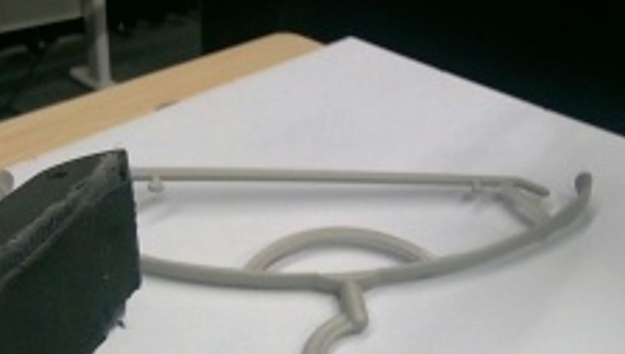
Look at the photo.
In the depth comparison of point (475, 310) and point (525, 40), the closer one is point (475, 310).
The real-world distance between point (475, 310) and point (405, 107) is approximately 26.5 cm.
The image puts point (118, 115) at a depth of 56.8 cm.
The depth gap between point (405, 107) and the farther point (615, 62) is 37.0 cm.
